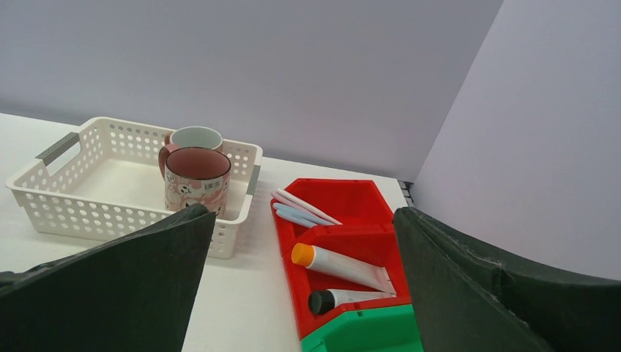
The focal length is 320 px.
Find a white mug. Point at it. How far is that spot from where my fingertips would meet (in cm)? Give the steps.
Where the fingertips would meet: at (302, 213), depth ≈ 14.9 cm
White mug: at (193, 138), depth ≈ 52.2 cm
Forward = object depth − fingertip depth = 52.2 − 14.9 = 37.3 cm
Right of the fingertips ≈ -18.7 cm
Down from the fingertips ≈ -7.8 cm
Distance = √(forward² + right² + down²) = √(37.3² + (-18.7)² + (-7.8)²) = 42.4 cm
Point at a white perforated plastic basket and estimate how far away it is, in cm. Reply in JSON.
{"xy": [132, 219], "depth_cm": 40.7}
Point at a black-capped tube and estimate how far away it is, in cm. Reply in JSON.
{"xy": [348, 296], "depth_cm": 37.6}
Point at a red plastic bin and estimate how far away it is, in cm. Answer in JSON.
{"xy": [344, 198], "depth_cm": 56.0}
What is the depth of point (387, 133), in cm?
69.4
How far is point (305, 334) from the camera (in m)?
0.353
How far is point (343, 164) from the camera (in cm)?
73.9
